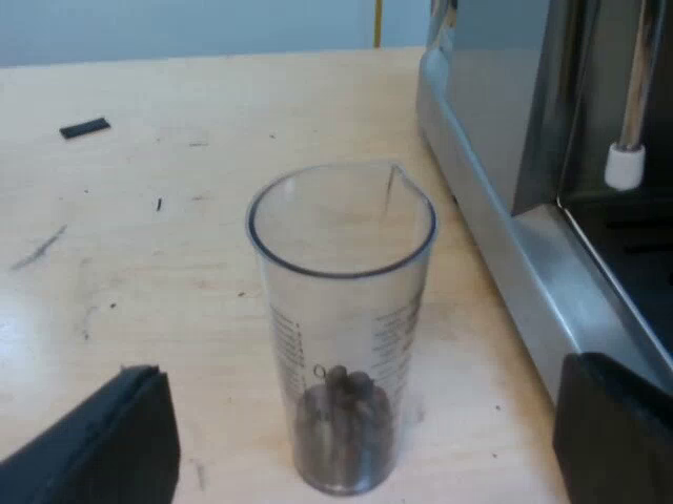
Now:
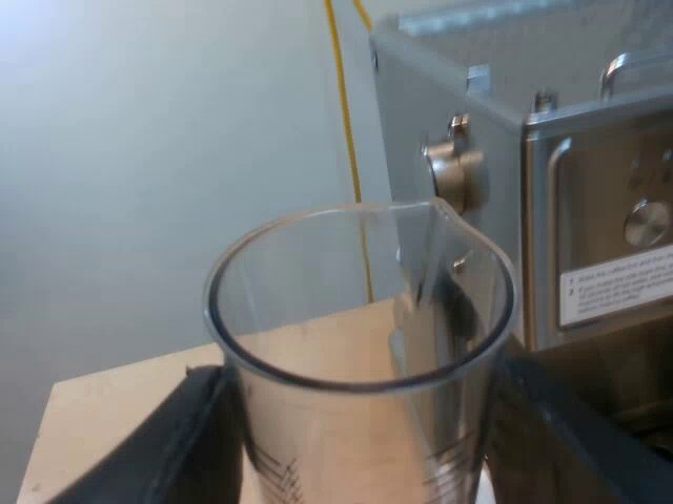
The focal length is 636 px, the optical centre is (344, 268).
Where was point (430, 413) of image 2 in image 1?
moved
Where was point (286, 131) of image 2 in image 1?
out of view
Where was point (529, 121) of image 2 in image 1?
out of view
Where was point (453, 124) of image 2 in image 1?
out of view
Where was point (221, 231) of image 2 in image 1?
out of view
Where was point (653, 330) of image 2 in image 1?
out of view
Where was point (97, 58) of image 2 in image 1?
out of view
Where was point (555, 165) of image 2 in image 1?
out of view
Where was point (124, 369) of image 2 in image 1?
[41, 72]
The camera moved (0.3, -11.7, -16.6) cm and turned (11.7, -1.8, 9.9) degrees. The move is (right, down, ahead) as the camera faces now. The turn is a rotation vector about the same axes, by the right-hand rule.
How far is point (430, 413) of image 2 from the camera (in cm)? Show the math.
In image 1: it moved, so can't triangulate
Depth ~ 9.5 cm
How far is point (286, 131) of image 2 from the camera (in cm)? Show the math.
In image 1: out of view, so can't triangulate
Depth ~ 109.4 cm
